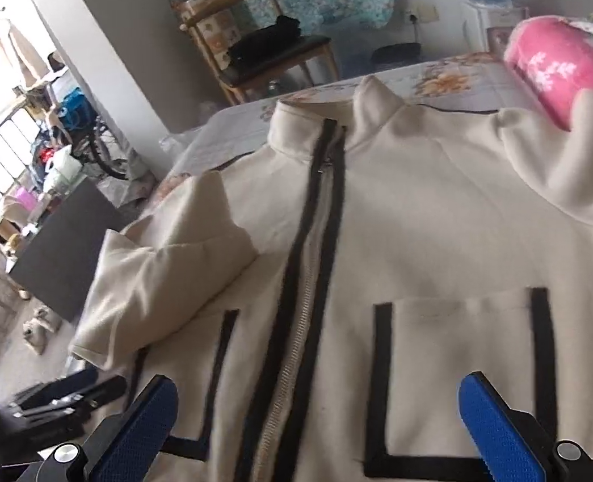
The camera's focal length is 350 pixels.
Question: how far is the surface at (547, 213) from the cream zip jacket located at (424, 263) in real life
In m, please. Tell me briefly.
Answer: About 0.105 m.

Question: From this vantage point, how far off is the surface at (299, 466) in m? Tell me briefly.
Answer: Around 0.181 m.

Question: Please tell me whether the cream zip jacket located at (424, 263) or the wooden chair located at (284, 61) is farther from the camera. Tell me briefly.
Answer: Looks like the wooden chair.

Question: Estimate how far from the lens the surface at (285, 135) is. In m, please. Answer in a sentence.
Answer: The surface at (285, 135) sits about 0.421 m away.

